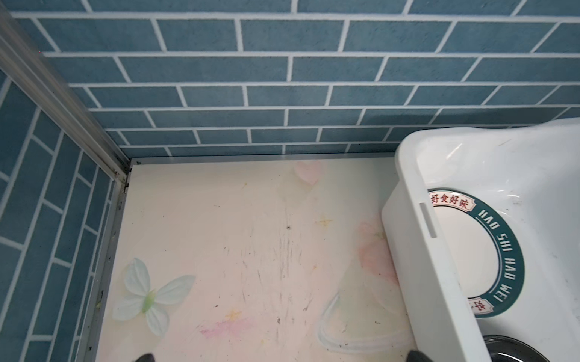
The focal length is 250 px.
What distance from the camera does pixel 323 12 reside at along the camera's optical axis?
1.007 ft

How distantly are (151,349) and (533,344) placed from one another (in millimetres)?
534

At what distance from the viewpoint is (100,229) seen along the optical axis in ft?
1.411

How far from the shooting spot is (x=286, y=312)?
34.4 cm

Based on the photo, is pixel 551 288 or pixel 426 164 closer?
pixel 426 164

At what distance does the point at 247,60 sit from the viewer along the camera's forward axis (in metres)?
0.345

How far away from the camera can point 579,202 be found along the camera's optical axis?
0.382m

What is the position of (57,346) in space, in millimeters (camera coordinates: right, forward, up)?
(-326, 312, -214)

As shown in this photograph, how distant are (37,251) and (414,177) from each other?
477 mm

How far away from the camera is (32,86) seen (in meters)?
0.323

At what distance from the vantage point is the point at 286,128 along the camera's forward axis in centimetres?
45.5

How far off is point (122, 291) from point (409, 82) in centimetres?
50.5

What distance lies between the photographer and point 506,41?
1.154 ft

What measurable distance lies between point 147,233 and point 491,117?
601mm

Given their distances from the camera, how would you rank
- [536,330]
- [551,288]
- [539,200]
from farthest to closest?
[539,200] → [551,288] → [536,330]

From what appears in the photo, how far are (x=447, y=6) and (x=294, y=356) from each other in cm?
43.0

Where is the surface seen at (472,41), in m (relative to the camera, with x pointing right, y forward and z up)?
(0.224, 0.350, 0.157)

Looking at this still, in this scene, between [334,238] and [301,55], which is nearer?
[301,55]

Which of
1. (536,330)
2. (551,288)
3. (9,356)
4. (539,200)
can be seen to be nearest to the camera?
(9,356)

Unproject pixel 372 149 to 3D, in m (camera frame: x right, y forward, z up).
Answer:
(0.160, 0.515, 0.053)

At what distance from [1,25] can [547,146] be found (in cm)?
66.6

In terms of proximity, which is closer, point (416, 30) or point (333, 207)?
point (416, 30)

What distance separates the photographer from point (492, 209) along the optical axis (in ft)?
1.319
